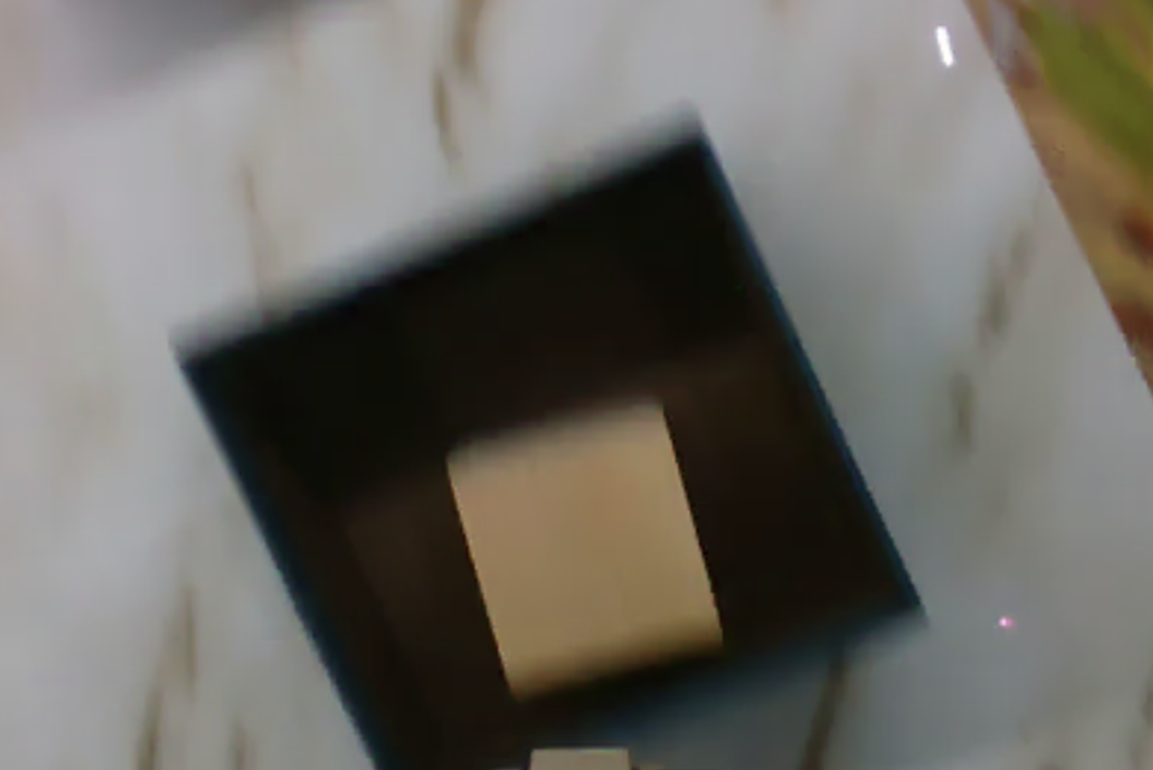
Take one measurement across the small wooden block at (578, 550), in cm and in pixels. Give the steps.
Actual span ~ 5.6 cm
Edges: (479, 577), (690, 521)
Span in pixels = sqrt((690 - 479)**2 + (577 - 521)**2) = 218 px
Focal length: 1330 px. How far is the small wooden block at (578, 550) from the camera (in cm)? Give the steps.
Distance = focal length * actual span / span in pixels = 1330 * 5.6 / 218 = 34.2 cm
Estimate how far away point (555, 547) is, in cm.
33.7
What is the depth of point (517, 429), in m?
0.408
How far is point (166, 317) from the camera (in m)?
0.407
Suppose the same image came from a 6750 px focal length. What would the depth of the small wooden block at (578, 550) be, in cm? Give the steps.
Distance = focal length * actual span / span in pixels = 6750 * 5.6 / 218 = 173.4 cm
